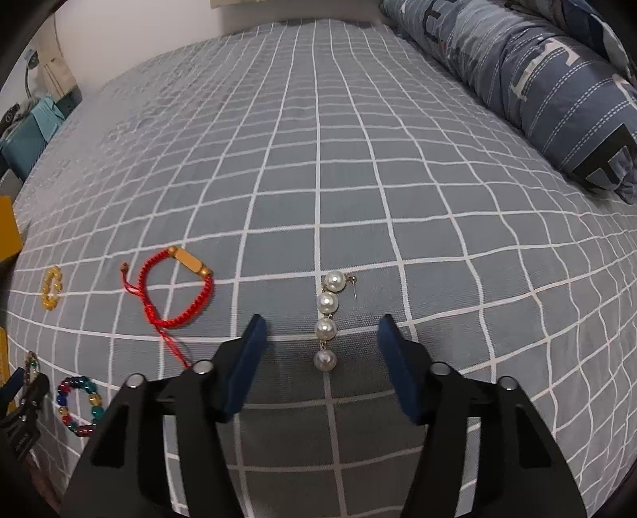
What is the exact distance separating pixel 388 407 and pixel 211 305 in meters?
0.116

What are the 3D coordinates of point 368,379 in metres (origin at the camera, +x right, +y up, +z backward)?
(0.023, -0.062, -0.115)

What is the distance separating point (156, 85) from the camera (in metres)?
0.456

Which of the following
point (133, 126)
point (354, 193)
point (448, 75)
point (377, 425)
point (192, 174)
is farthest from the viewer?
point (448, 75)

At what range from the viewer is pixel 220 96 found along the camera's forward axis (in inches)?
13.39

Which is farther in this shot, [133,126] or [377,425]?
[133,126]

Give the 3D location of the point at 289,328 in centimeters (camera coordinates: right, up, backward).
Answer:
(-1.9, -3.8, -12.9)

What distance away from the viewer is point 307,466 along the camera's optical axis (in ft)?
0.298

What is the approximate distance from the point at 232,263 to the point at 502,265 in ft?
0.606

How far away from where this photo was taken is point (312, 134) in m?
0.238

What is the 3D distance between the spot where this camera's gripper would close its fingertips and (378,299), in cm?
3.3

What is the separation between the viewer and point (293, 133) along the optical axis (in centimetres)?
24.2

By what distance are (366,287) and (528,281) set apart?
12.2 cm

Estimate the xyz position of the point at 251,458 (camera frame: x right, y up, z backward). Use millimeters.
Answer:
(-38, -103, -92)

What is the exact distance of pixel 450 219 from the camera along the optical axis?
0.164m

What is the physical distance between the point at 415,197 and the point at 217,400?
18.1 cm

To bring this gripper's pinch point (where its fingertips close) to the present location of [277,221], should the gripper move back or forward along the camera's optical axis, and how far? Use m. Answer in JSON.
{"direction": "forward", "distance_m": 0.040}

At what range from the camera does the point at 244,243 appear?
6.29 inches

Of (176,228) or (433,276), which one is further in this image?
(176,228)

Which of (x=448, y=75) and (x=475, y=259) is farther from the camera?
(x=448, y=75)

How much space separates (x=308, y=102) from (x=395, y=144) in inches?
6.27

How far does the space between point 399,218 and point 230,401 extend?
0.152 metres

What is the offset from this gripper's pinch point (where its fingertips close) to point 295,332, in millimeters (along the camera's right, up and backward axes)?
(-17, -3, 1)

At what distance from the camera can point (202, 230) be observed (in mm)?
168

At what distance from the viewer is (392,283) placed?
0.464ft

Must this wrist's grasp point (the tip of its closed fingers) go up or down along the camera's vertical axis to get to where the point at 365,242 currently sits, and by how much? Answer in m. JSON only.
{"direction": "up", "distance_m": 0.047}

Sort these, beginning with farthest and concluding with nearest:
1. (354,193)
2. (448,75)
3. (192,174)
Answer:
(448,75), (192,174), (354,193)
